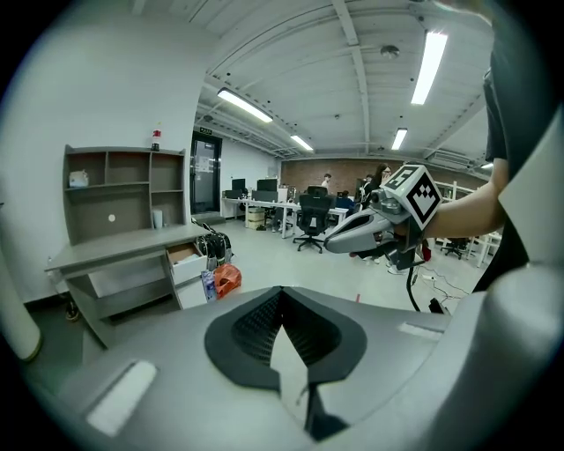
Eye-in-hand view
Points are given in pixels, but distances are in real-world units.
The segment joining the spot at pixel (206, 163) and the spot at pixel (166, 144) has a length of 3.31 meters.
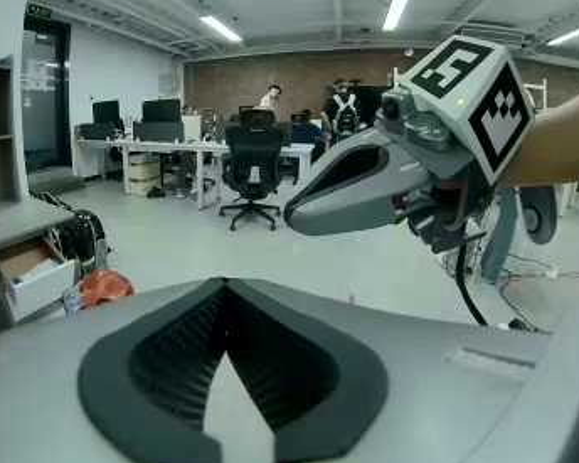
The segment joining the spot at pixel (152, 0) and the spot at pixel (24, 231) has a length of 3.90 meters.
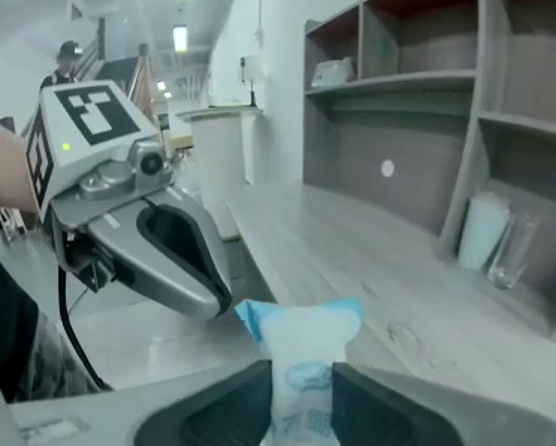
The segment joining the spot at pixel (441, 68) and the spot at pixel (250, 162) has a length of 1.89 meters.
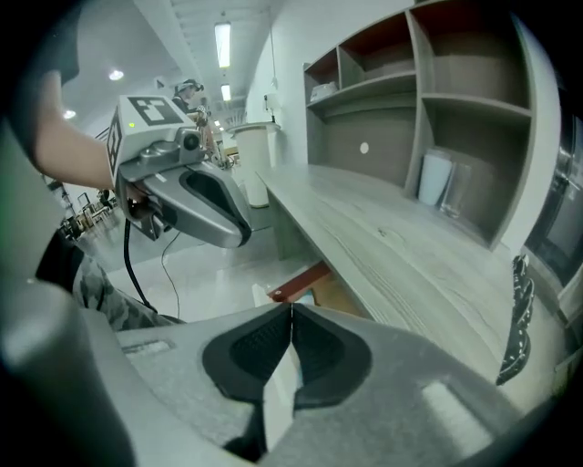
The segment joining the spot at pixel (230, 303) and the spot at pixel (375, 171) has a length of 1.15 meters.
